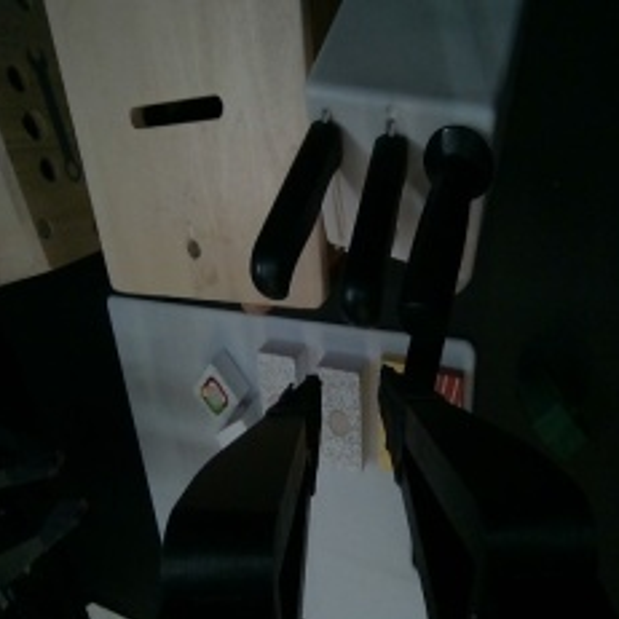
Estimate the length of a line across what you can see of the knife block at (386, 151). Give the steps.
Real size ≈ 6.3 cm
Opposite edges: (310, 135), (491, 175)
Size in the image = √((491 − 310)² + (175 − 135)²) = 185 px
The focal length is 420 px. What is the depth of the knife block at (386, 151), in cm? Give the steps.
Distance = focal length × real size / size in the image = 420 × 6.3 / 185 = 14.3 cm
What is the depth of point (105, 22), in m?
0.201
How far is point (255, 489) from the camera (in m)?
0.082
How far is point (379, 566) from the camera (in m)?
0.398
